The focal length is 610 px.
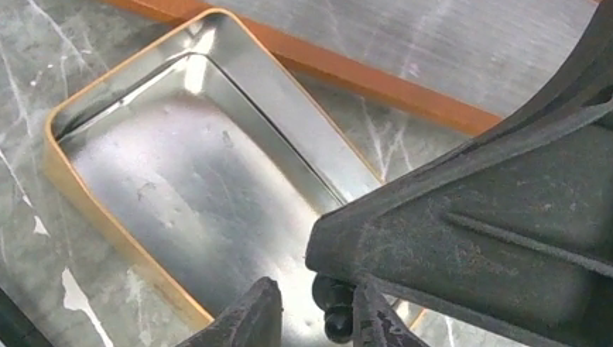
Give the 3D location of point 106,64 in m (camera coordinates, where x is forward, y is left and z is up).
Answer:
(0.342, 0.108, 0.059)

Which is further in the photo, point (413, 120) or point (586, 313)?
point (413, 120)

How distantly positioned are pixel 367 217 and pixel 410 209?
10 mm

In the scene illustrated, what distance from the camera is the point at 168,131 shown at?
34.0 centimetres

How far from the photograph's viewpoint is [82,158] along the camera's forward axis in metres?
0.317

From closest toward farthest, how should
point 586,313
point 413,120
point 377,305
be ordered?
point 377,305 < point 586,313 < point 413,120

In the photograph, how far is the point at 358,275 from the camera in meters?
0.149

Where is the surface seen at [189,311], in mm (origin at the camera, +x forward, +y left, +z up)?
(280, 53, -63)

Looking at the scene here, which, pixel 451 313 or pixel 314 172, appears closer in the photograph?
pixel 451 313

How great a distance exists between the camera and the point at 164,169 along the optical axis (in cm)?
33.3

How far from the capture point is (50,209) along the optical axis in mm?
306

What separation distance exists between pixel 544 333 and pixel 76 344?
0.226m

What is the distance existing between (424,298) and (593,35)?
0.303 ft

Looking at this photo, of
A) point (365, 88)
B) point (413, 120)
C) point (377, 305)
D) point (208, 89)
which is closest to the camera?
point (377, 305)

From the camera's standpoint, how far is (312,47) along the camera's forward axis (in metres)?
0.374

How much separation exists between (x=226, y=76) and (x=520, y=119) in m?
0.231

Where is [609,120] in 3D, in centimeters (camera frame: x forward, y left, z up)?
(14.0, -7.1, 1.2)

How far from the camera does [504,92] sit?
0.456 m

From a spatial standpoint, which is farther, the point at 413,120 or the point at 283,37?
the point at 413,120

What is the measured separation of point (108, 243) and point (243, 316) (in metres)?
0.216

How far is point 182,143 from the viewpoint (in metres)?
0.341

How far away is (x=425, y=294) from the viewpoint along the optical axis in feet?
0.486

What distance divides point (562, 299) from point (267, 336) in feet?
0.248
